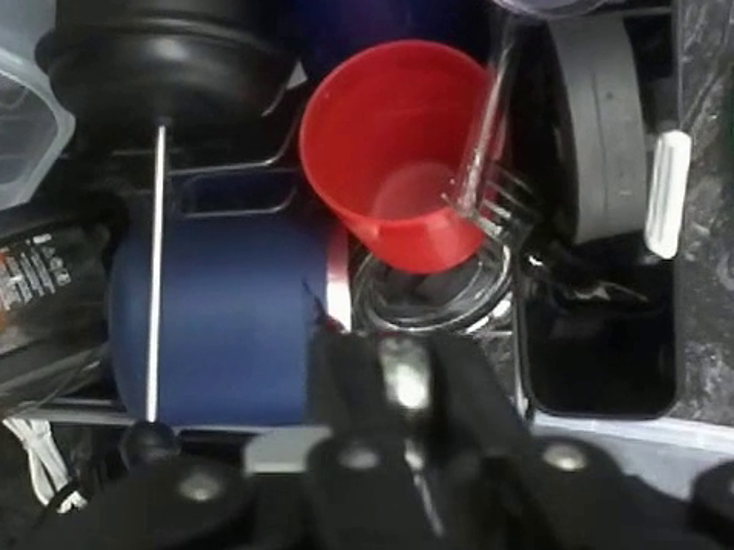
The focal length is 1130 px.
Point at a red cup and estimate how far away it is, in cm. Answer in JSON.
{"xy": [390, 111], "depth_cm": 47.6}
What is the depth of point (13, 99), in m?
0.62
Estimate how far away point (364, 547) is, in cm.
10.3
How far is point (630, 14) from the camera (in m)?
0.40
